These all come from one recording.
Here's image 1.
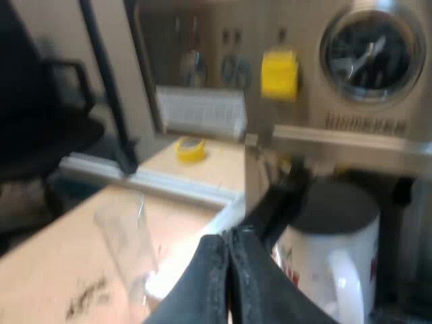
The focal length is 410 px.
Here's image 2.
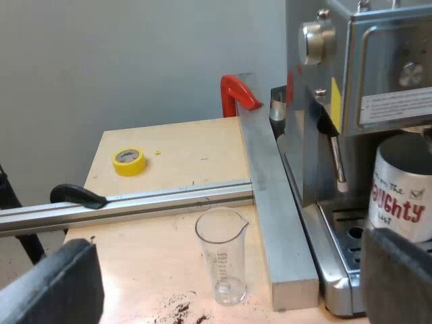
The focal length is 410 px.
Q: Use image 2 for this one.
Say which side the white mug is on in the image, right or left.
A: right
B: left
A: A
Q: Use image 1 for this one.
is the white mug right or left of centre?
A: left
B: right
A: B
